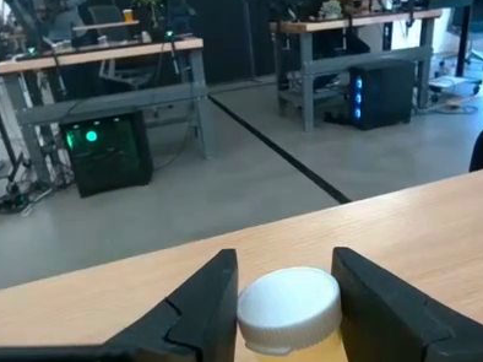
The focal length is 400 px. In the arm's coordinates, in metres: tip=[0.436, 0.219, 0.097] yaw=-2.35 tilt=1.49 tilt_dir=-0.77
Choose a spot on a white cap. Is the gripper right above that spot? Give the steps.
White cap: pixel (288, 308)
Where the gripper would land: (283, 268)
Offset right in the image ≈ 0.000 m
Offset up in the image ≈ -0.018 m
Image right, in the arm's axes = (cos(yaw), sin(yaw)) = (cos(-2.35), sin(-2.35)) = (-0.703, -0.711)
Image up, in the arm's axes = (-sin(yaw), cos(yaw)) = (0.711, -0.703)
Move = offset right · image right + offset up · image up = 0.000 · (-0.703, -0.711) + (-0.018) · (0.711, -0.703) = (-0.013, 0.013) m
Goal = tip + move = (0.436, 0.219) + (-0.013, 0.013) = (0.423, 0.232) m
Distance to move = √((-0.013)² + 0.013²) = 0.018 m
Lined up (within 0.02 m)? 0.018 < 0.02, so yes
